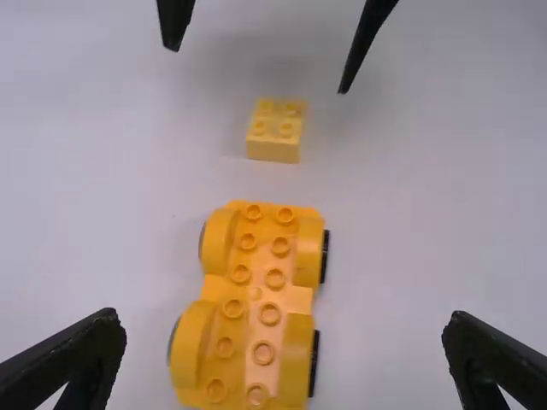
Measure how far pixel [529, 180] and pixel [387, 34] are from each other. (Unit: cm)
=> Around 16.0 cm
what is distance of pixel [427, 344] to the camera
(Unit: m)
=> Around 0.155 m
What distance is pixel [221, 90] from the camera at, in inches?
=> Around 9.8 in
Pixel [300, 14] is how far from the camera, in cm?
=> Around 29.4 cm
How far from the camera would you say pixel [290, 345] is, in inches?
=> Around 5.1 in
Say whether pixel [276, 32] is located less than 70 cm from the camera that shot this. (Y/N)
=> Y
